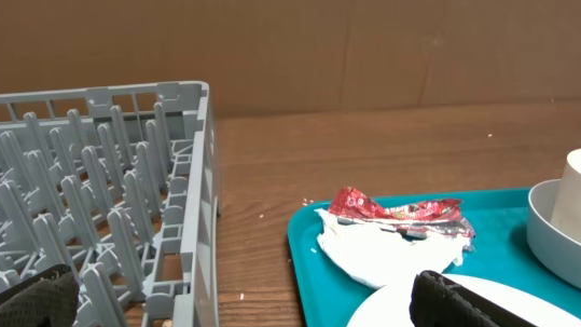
In this image, the grey bowl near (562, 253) sits on the gripper's right.
The lateral move that lines the hand up with the white cup is 255 mm to the right.
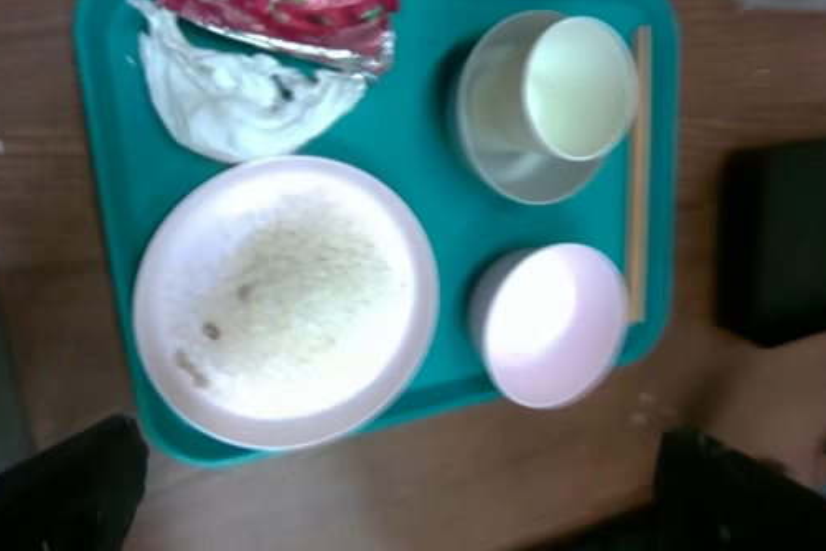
In this image, the white cup sits on the gripper's right.
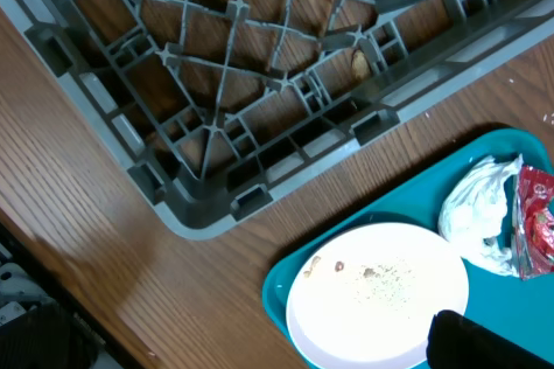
In this image, the red sauce packet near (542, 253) sits on the gripper's right.
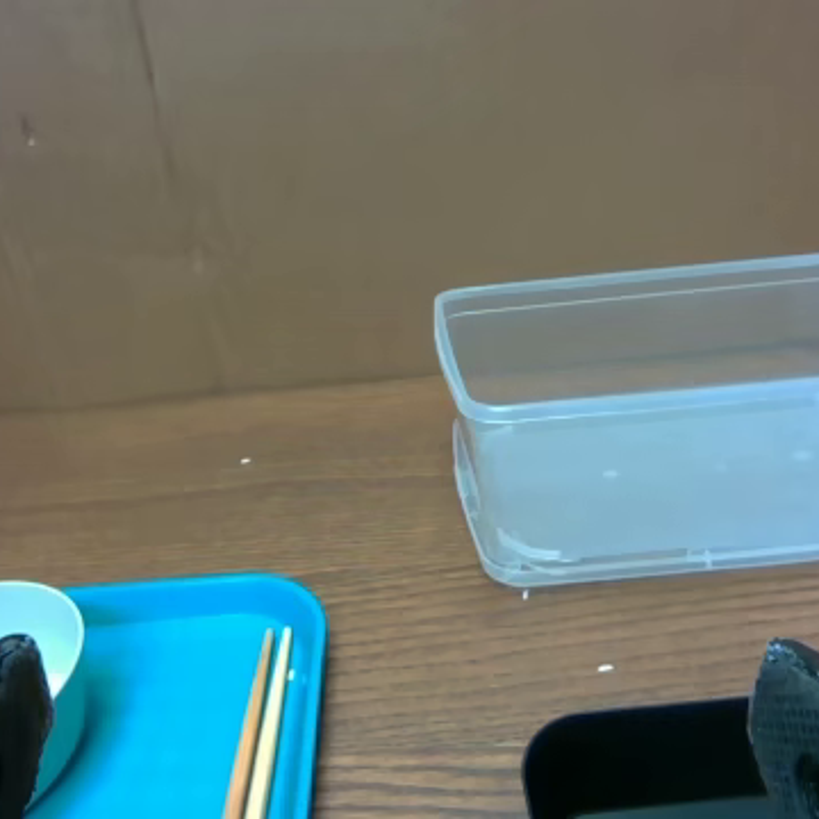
In this image, the black tray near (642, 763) sits on the gripper's right.
